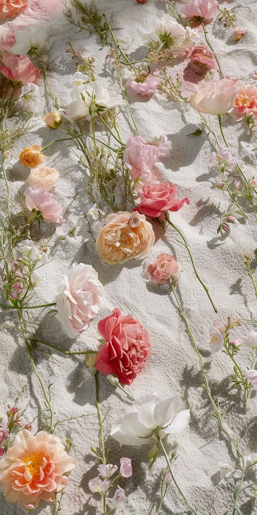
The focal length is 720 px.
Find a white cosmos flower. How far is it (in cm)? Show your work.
Pixel: (151, 420)
Edge pixels: (110, 433), (188, 409)
Size in the image = √((188 − 110)² + (433 − 409)²) = 82 px
Real size ≈ 8.3 cm
Depth = focal length × real size ÷ size in the image = 720 × 8.3 ÷ 82 = 72.9 cm
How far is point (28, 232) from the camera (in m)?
0.910
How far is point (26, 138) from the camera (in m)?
1.016
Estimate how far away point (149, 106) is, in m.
1.054
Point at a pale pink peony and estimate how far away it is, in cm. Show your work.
Pixel: (79, 299)
Edge pixels: (70, 337), (87, 265)
Size in the image = √((87 − 70)² + (337 − 265)²) = 74 px
Real size ≈ 8.2 cm
Depth = focal length × real size ÷ size in the image = 720 × 8.2 ÷ 74 = 79.8 cm
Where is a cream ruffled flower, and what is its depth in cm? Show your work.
Pixel: (125, 238)
Edge pixels: (98, 251), (151, 225)
Size in the image = √((151 − 98)² + (251 − 225)²) = 59 px
Real size ≈ 7.0 cm
Depth = focal length × real size ÷ size in the image = 720 × 7.0 ÷ 59 = 85.4 cm
